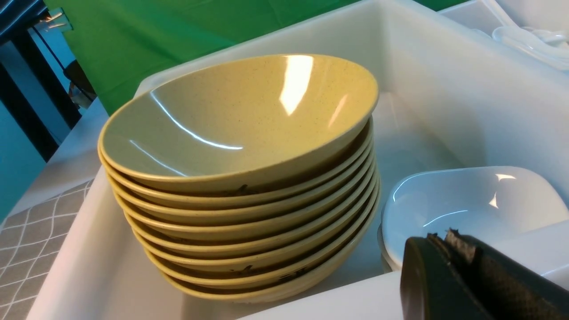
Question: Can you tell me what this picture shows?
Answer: A stack of glossy tan bowls sits in a white bin beside a white dish, with a green sheet behind the bin and dark gripper parts at the lower right.

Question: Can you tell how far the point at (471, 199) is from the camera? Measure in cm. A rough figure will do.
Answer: 33cm.

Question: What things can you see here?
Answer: Stacked tan bowls, a white bin, a white dish, green sheeting, a dark gripper

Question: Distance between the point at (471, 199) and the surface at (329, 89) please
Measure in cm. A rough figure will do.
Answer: 16cm.

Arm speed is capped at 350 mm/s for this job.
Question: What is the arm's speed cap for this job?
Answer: 350 mm/s

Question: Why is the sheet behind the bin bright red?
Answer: It isn't red; it's green.

